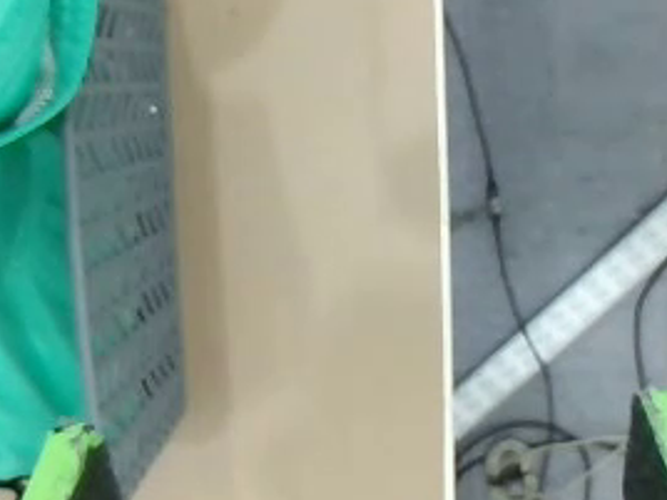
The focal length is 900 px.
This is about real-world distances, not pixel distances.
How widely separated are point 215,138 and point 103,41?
0.100 metres

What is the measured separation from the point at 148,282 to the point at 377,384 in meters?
0.122

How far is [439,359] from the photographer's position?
42.7 centimetres

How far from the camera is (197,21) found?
1.362 feet

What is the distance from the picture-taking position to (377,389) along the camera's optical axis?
0.435 m

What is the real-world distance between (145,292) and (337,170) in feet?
0.341

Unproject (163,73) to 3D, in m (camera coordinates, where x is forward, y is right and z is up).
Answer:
(0.413, -0.080, 0.082)

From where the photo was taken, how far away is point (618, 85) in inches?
49.30

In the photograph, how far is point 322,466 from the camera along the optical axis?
1.469 feet

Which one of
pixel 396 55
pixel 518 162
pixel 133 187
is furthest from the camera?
pixel 518 162

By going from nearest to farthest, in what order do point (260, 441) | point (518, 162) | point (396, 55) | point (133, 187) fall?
1. point (133, 187)
2. point (396, 55)
3. point (260, 441)
4. point (518, 162)

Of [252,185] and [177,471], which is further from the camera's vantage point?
[177,471]

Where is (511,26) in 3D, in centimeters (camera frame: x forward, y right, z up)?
(125.7, 25.3, 32.1)

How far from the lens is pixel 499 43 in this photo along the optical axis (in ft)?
4.148

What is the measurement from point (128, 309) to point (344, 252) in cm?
11.0

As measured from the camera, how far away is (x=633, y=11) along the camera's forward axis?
122.8 cm

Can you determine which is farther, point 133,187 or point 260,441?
point 260,441

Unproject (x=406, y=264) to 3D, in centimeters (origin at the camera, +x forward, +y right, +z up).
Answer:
(42.1, 3.4, -0.7)

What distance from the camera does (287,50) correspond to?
0.411 meters

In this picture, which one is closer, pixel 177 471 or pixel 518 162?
pixel 177 471

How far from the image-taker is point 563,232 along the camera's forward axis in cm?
130.5

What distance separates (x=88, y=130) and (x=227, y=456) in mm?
204

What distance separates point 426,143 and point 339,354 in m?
0.110
